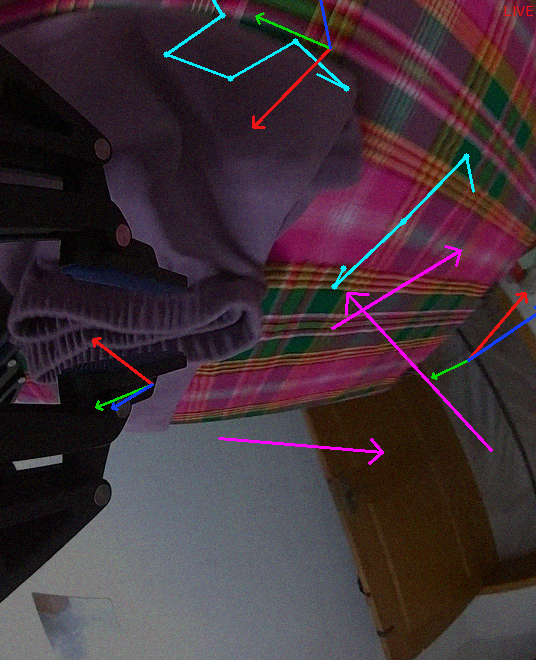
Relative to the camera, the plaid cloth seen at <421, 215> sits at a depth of 23.2 cm.
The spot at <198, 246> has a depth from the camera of 14.8 cm.
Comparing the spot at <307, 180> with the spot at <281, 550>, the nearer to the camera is the spot at <307, 180>.
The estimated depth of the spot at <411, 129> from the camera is 15.8 cm.
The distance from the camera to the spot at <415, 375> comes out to 170.2 cm.
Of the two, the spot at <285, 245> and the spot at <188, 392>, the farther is the spot at <188, 392>.
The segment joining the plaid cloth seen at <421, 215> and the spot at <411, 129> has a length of 9.1 cm.
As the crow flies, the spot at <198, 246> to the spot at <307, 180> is 6.7 cm.
